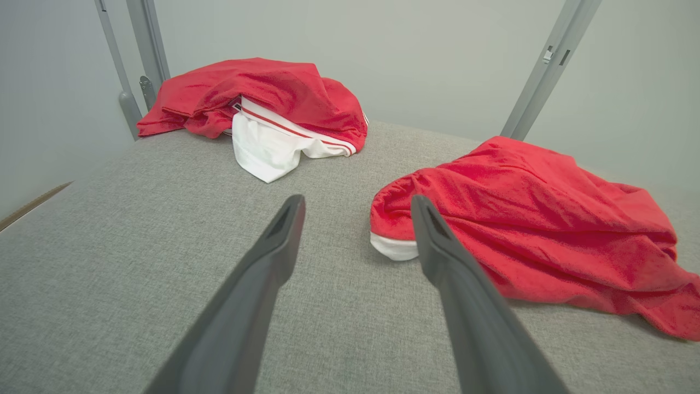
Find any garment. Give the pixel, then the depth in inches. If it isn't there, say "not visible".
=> (536, 219), 7.5 in
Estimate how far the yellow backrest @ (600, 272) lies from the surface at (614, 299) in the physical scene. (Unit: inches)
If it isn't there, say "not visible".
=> not visible
